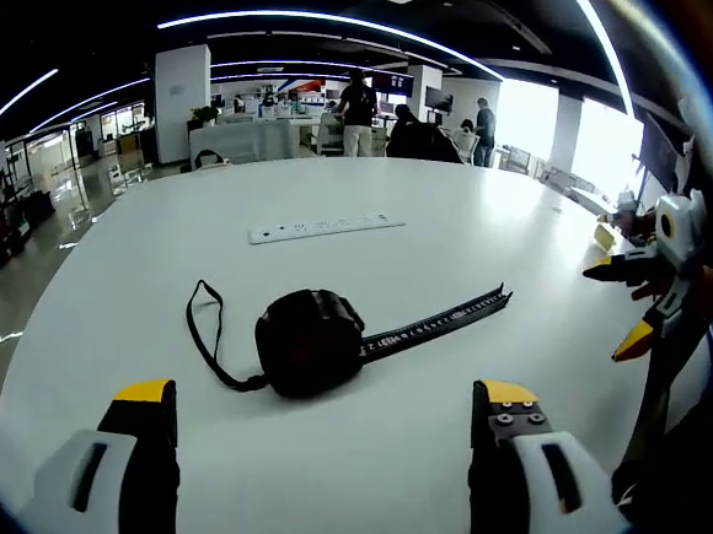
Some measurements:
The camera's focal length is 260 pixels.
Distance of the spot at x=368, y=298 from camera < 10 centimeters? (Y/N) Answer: N
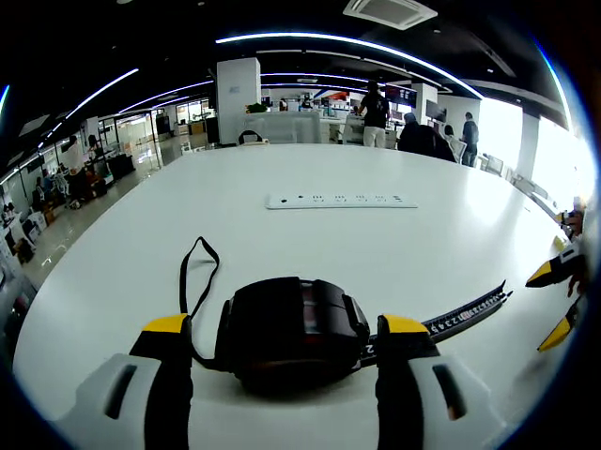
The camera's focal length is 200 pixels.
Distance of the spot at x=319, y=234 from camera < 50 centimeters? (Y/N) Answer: Y
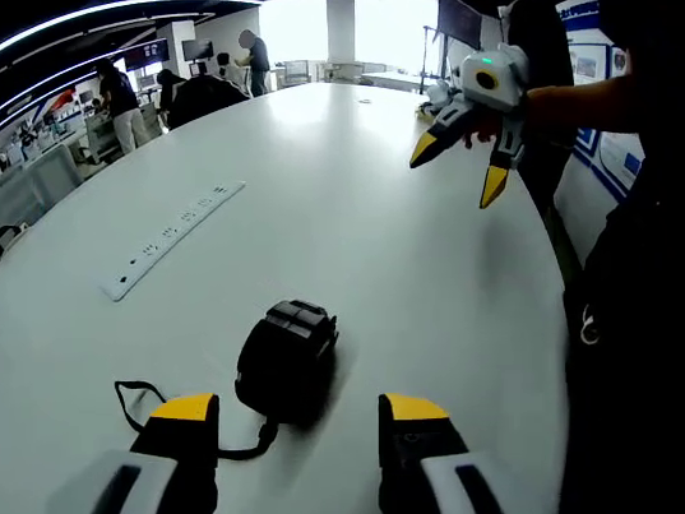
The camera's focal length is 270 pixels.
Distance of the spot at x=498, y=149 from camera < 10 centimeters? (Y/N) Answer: N
